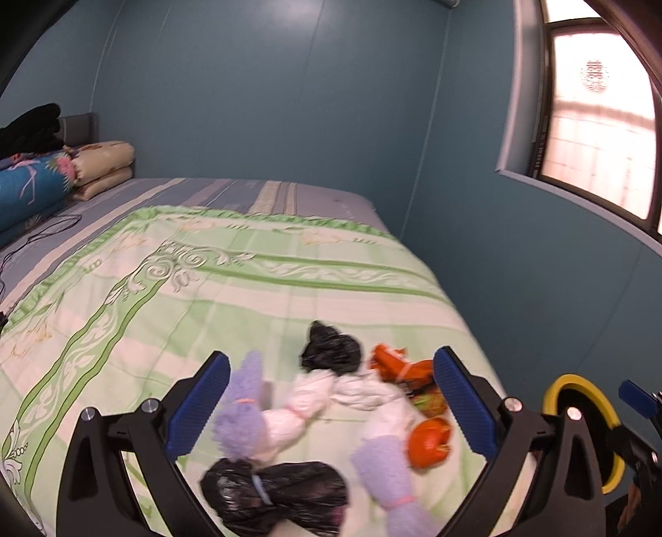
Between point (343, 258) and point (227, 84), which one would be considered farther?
point (227, 84)

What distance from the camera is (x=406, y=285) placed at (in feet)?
1.688

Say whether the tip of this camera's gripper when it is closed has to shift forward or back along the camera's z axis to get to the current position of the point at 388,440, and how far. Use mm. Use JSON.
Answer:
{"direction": "forward", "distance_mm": 75}

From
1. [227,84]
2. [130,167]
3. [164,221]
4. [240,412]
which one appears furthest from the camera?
[130,167]

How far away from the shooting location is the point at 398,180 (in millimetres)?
1573

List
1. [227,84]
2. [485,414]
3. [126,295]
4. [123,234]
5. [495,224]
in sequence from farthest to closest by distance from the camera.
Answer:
[227,84]
[495,224]
[123,234]
[126,295]
[485,414]

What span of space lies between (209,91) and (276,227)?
1.358m

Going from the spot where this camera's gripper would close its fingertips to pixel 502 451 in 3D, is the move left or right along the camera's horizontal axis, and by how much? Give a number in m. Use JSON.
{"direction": "right", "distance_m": 0.047}

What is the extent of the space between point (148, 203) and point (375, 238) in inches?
39.71

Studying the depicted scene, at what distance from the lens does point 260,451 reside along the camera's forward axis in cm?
18.7

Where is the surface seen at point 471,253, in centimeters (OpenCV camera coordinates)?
(60.2, -11.8, 96.5)

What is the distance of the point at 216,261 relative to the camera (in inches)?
19.99

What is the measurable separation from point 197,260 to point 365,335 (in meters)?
0.383

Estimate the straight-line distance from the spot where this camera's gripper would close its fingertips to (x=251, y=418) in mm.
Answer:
121

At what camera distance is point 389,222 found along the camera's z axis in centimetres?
172.9

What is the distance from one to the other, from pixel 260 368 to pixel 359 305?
23.8 centimetres

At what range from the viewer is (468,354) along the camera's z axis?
1.188ft

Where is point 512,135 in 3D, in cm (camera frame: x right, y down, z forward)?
(72.7, -57.9, 69.3)

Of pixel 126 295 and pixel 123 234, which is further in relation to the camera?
pixel 123 234

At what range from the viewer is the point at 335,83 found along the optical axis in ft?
4.036

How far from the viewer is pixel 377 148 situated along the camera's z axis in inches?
57.42

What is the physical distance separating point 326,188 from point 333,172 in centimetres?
11.7

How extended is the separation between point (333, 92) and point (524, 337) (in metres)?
1.609

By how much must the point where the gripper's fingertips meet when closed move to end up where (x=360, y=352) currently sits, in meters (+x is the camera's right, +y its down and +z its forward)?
(0.037, 0.055, 0.174)

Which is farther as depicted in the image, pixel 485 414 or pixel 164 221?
pixel 164 221

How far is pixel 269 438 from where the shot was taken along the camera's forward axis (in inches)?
7.90

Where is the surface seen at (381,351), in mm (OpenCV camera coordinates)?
(62, 87, 297)
